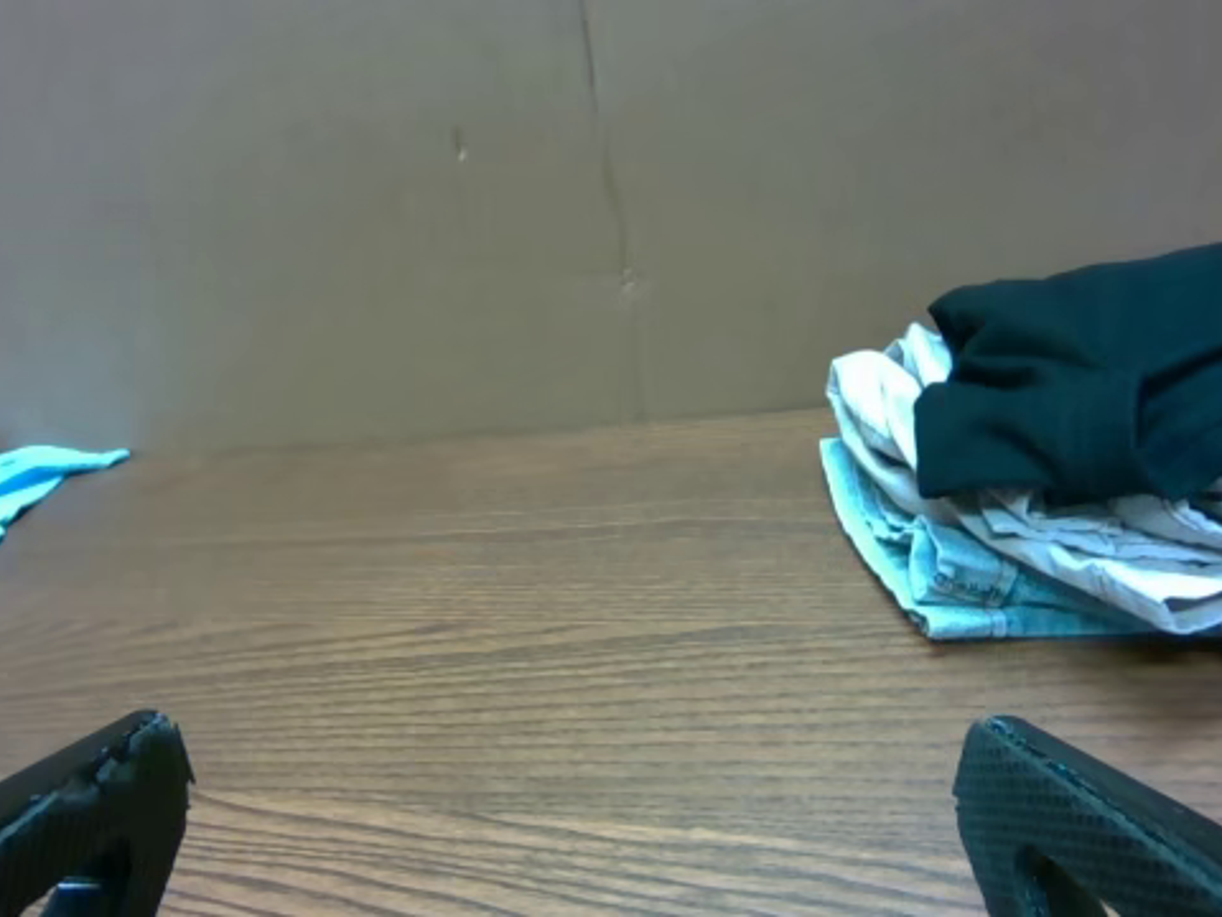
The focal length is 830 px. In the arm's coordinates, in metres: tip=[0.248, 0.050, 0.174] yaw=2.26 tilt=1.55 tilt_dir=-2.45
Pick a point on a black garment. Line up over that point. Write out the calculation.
Black garment: pixel (1157, 370)
Spot straight below the gripper: below the image
Error right in the image ≈ 0.205 m
Error up in the image ≈ 0.216 m
Image right, in the arm's axes = (cos(yaw), sin(yaw)) = (cos(2.26), sin(2.26)) = (-0.636, 0.772)
Image up, in the arm's axes = (-sin(yaw), cos(yaw)) = (-0.772, -0.636)
Move = error right × image right + error up × image up = 0.205 × (-0.636, 0.772) + 0.216 × (-0.772, -0.636) = (-0.297, 0.021) m
Goal = tip + move = (0.248, 0.050) + (-0.297, 0.021) = (-0.049, 0.071) m
Distance to move = √((-0.297)² + 0.021²) = 0.298 m
Already lined up (within 0.02 m)? 0.298 ≥ 0.02, so no
